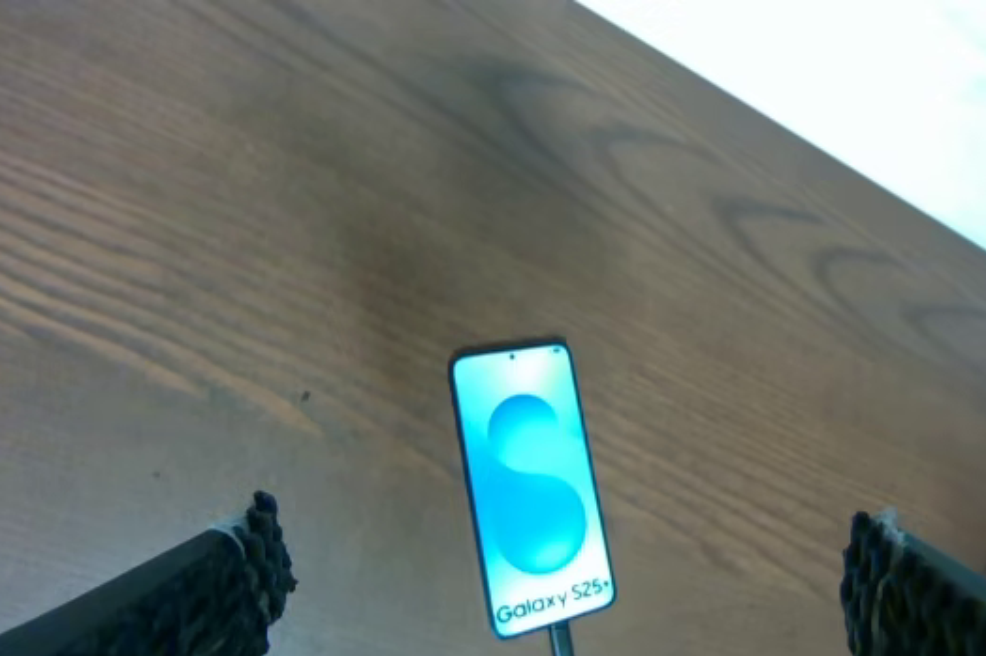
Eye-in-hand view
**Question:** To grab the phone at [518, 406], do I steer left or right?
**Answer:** Left, as far as I can tell.

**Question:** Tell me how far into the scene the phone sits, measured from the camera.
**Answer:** Somewhere near 35.5 cm.

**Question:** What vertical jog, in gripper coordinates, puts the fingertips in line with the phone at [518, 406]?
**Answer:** Shift 11.9 cm down.

